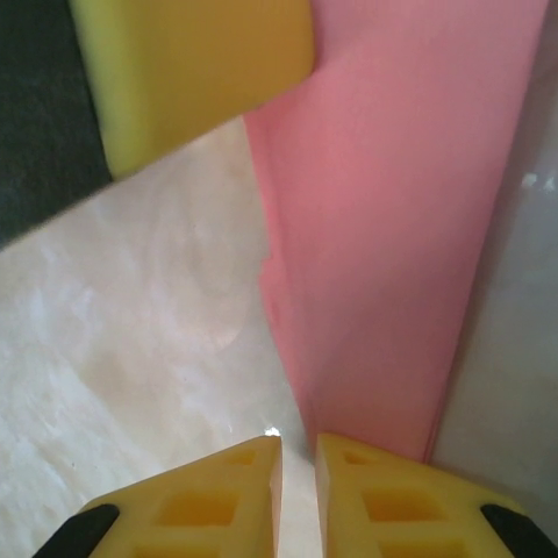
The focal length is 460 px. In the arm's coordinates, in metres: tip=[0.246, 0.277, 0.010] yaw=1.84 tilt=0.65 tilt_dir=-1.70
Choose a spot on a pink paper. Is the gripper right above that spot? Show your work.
Pink paper: at (380, 157)
Going straight down, the gripper lands at: (308, 451)
Error right in the picture ≈ 0.015 m
Error up in the picture ≈ 0.058 m
Picture right, in the arm's axes = (cos(yaw), sin(yaw)) = (cos(1.84), sin(1.84)) = (-0.266, 0.964)
Picture up, in the arm's axes = (-sin(yaw), cos(yaw)) = (-0.964, -0.266)
Move = error right × picture right + error up × picture up = 0.015 × (-0.266, 0.964) + 0.058 × (-0.964, -0.266) = (-0.060, -0.001) m
Target = tip + move = (0.246, 0.277) + (-0.060, -0.001) = (0.186, 0.276) m
Length of the move = √((-0.060)² + (-0.001)²) = 0.060 m
Lined up (within 0.02 m)? 0.060 ≥ 0.02, so no
